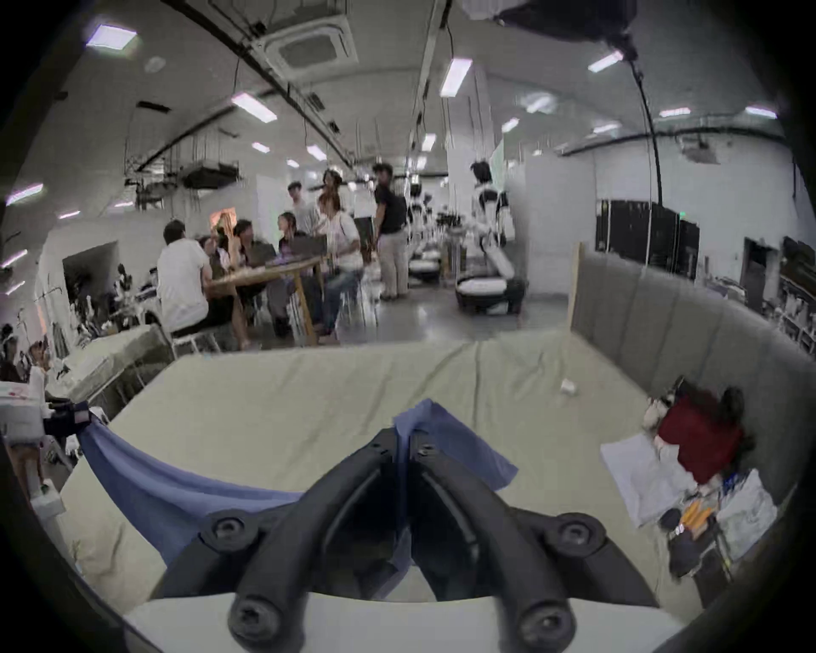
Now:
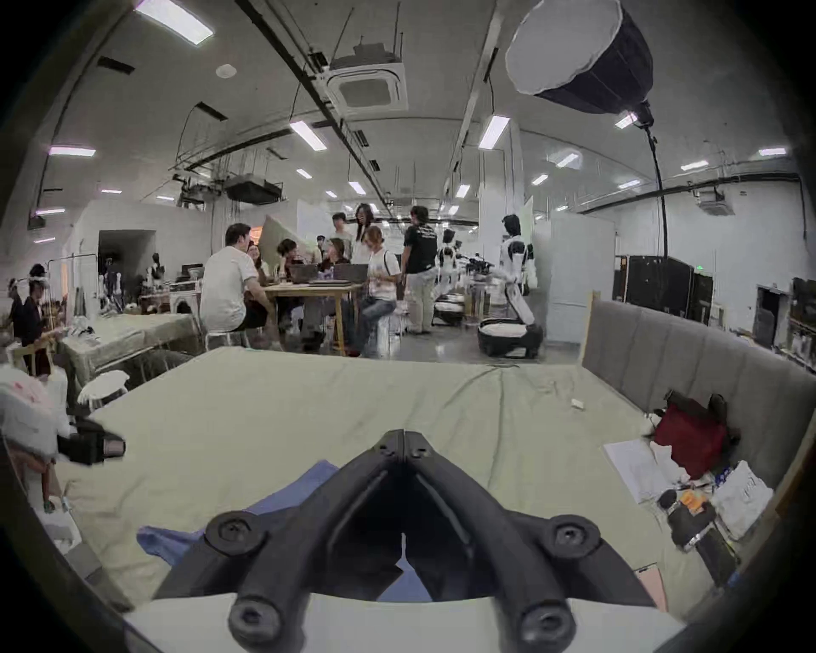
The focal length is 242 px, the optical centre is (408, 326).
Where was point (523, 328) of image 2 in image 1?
[503, 283]
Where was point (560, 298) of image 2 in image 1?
[540, 246]
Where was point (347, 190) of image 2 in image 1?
[307, 157]
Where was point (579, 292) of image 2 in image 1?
[560, 239]
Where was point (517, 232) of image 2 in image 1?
[487, 179]
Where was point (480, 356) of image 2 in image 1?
[460, 317]
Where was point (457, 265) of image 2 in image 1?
[428, 220]
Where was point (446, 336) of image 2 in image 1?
[423, 298]
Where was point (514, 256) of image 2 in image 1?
[487, 205]
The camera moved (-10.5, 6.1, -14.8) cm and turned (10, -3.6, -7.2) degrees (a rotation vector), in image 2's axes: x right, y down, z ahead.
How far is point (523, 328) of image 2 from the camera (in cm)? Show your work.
Same point in image 1: (503, 283)
Lens distortion: too large to triangulate
Depth ≈ 236.0 cm
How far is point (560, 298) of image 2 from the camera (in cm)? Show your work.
Same point in image 1: (540, 246)
Lens distortion: too large to triangulate
Depth ≈ 266.0 cm
